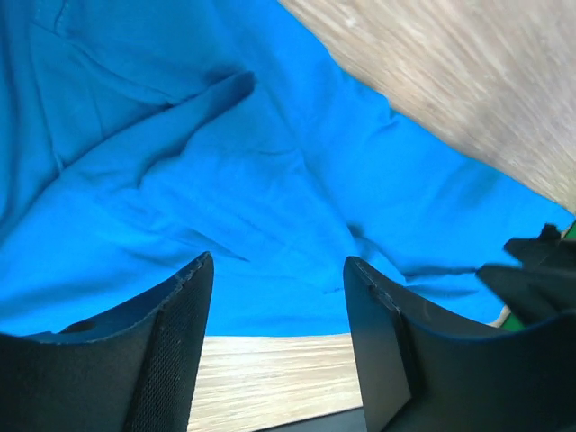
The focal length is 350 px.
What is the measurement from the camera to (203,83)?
0.161 m

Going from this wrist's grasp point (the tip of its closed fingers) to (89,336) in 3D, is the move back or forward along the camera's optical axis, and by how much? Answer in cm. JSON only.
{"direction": "back", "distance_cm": 8.4}

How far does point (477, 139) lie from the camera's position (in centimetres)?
29.5

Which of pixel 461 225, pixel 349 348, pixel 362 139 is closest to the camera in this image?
pixel 362 139

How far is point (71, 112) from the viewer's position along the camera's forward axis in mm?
145

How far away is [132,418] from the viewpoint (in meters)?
0.071

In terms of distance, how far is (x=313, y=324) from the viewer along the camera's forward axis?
311mm

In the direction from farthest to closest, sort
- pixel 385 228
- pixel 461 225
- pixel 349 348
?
pixel 349 348, pixel 461 225, pixel 385 228

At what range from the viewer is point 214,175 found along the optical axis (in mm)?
186

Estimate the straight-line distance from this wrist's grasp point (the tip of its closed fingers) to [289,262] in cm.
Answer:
9.3

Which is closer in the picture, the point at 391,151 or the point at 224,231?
the point at 224,231

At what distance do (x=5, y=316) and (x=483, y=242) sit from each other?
42.6 centimetres

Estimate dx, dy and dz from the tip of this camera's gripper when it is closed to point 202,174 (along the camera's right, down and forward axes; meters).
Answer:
(-0.042, -0.041, 0.033)

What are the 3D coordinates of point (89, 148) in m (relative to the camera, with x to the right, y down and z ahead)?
(-0.088, -0.031, 0.155)

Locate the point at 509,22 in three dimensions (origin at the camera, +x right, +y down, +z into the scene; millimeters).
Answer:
(152, -134, 241)

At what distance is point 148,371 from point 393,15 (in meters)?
0.210

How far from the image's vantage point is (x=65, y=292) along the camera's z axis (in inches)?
7.17

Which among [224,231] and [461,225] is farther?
[461,225]

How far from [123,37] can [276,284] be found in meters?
0.175

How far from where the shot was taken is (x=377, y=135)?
23.1 cm

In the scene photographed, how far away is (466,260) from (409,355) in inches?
14.64

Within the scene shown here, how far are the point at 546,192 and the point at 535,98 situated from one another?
160 millimetres

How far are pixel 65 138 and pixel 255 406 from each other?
1.025 ft

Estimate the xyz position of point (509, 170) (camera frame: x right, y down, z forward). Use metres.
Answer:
(0.219, -0.047, 0.346)

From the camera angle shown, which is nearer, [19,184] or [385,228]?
[19,184]

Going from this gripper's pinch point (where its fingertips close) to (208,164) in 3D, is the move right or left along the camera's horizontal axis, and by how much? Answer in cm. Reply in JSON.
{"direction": "left", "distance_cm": 3.8}

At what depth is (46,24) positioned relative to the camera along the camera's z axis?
127 millimetres
